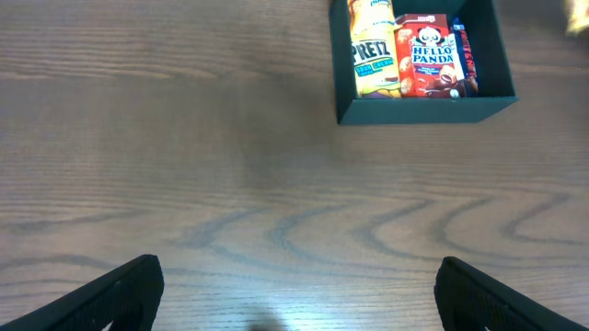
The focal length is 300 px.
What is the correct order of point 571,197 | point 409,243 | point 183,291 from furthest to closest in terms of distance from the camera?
point 571,197 → point 409,243 → point 183,291

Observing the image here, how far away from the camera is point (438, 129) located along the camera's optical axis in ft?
1.357

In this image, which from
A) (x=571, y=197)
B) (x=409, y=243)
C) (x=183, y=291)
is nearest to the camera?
(x=183, y=291)

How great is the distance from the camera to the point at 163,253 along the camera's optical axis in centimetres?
35.4

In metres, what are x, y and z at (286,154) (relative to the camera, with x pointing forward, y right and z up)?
(0.391, -0.012, 0.014)

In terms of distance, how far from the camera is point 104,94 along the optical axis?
394 mm

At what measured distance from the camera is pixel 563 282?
376 millimetres

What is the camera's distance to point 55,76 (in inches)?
15.56

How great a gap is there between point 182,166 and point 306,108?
7.02 inches

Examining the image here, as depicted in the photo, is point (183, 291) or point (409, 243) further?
point (409, 243)

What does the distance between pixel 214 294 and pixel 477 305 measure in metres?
0.328

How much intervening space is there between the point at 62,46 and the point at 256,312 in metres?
0.437

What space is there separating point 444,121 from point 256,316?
34.9 cm

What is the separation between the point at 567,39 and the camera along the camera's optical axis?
46.3cm

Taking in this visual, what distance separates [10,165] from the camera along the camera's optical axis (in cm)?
36.5

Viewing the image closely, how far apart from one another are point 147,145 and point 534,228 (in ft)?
1.693

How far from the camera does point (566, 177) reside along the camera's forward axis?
40.9cm

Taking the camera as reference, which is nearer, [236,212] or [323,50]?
[236,212]

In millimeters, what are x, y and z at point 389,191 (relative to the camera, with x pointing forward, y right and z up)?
(389, 122, -34)

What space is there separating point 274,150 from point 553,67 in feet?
1.453

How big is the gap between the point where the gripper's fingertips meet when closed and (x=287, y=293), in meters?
0.283

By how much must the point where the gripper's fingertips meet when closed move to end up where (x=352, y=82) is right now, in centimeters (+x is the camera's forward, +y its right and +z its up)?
(24.6, 6.6, 12.9)

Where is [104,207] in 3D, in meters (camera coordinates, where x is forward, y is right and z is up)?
(0.361, -0.233, -0.051)

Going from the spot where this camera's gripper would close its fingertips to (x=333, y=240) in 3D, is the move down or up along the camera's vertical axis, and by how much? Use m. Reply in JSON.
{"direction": "down", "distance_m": 0.059}

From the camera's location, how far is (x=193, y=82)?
1.332ft

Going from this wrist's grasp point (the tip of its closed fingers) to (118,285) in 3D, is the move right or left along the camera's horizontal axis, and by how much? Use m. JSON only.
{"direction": "left", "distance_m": 0.043}

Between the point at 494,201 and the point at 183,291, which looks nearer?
the point at 183,291
